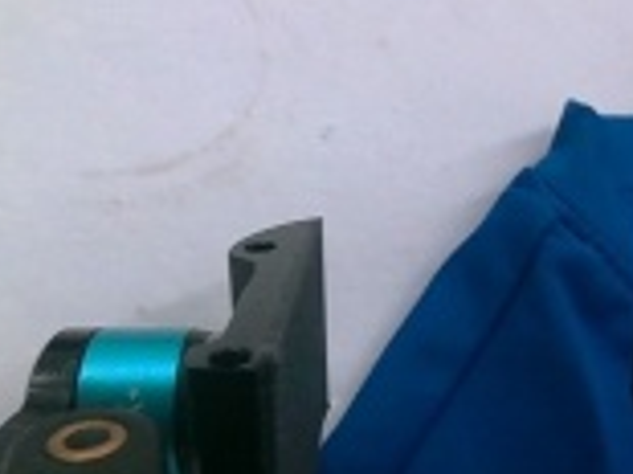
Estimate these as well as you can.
(1) How far is the point at 369,67 away from the point at 275,463 (centimeters)? A rough figure will do. Digits only.
Solution: 9
(2) How far is the point at 361,341 away from the point at 10,377 (centimeters)? A rough figure will do. Digits only.
Solution: 4
(3) How far is the point at 328,96 away from the point at 545,251 (centimeters)? A rough figure will do. Digits only.
Solution: 5
(4) Which sits further from the lens, the point at 10,377 or the point at 328,96?
Solution: point at 328,96
(5) depth check: the point at 275,463 vs the point at 545,251, which is farther
Solution: point at 545,251
